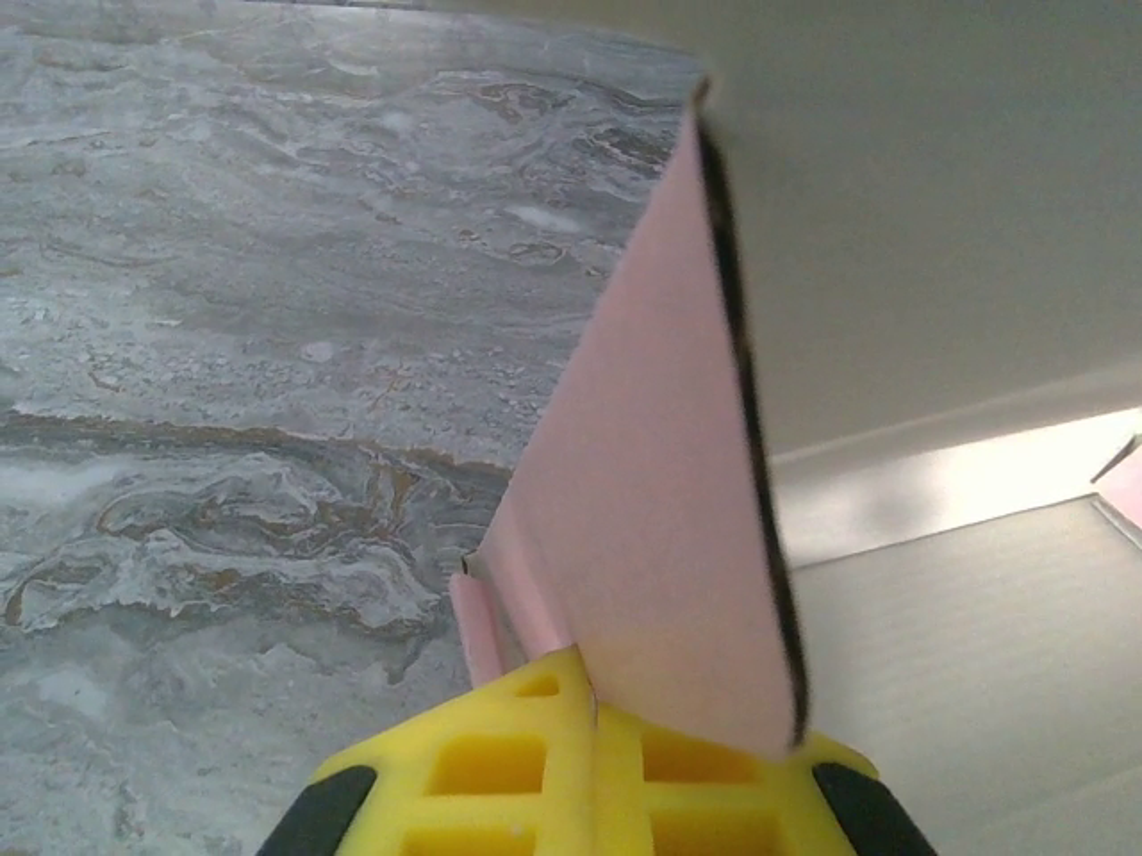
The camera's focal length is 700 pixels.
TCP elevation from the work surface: 6.5 centimetres
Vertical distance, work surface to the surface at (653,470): 10.9 centimetres
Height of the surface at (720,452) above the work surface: 11.7 centimetres
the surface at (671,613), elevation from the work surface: 9.8 centimetres
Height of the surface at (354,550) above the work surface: 0.0 centimetres
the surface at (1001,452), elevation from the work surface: 2.4 centimetres
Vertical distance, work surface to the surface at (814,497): 1.6 centimetres
